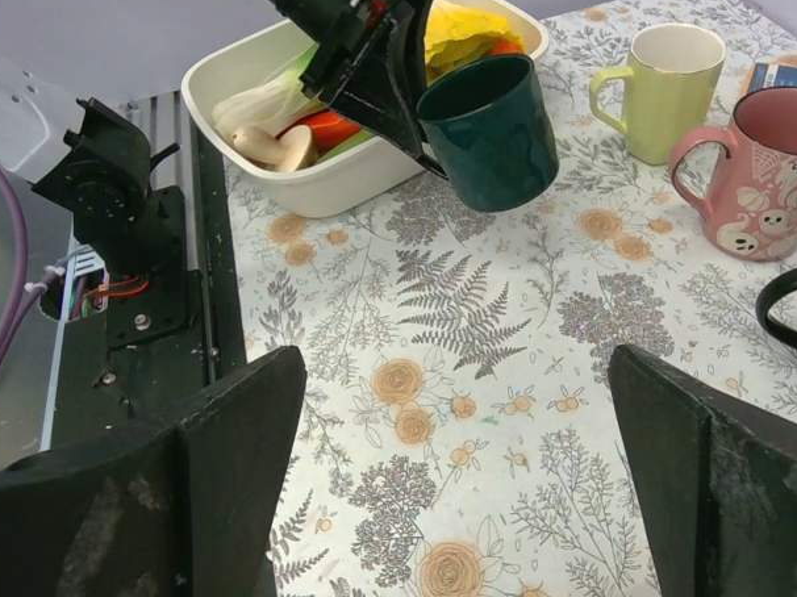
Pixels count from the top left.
Q: how far forward must the claw go to be level with the dark green mug
Use centimeters. Format: JSON
A: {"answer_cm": 23.5}
Q: sideways move needed to align with the dark green mug (centimeters)? Format: JSON Count right as positive.
A: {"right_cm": 2.0}
